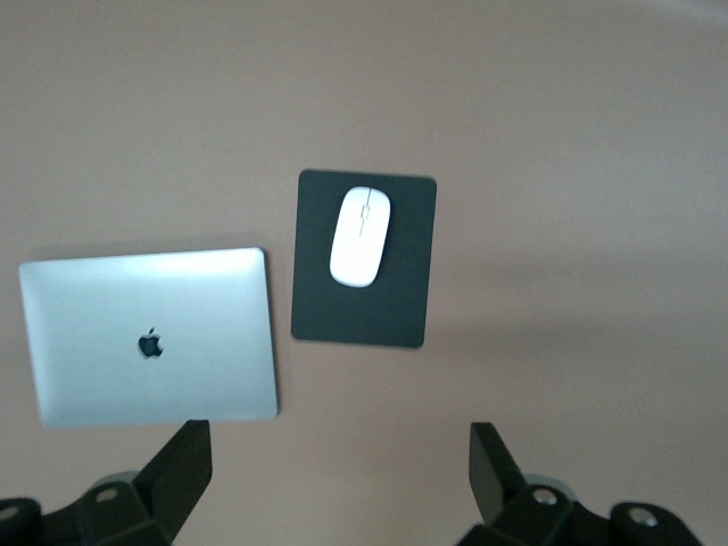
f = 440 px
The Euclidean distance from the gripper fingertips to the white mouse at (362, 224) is 36cm.
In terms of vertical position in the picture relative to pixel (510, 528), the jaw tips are further up.
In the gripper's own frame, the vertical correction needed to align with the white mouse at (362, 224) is 9cm up.
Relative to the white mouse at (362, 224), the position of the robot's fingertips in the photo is lower.
